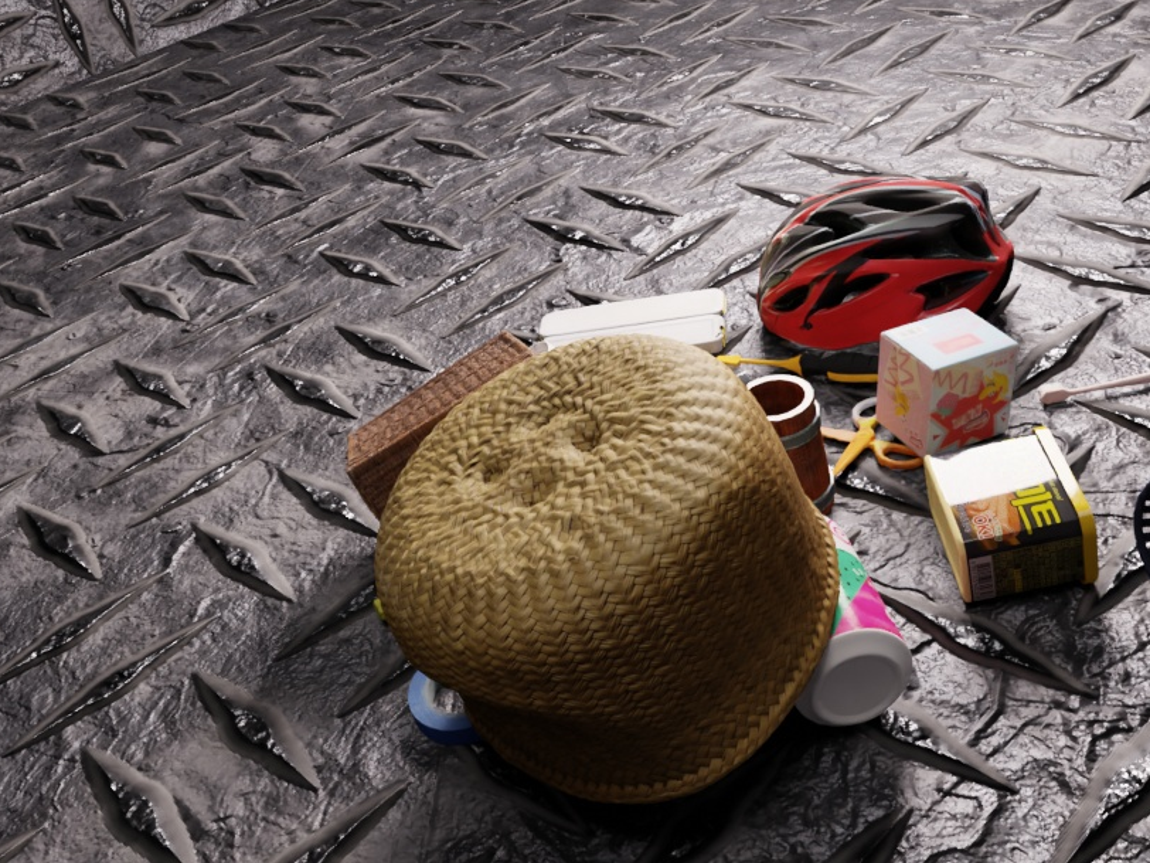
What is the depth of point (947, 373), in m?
1.11
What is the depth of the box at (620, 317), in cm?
140.5
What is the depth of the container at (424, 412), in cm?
115.0
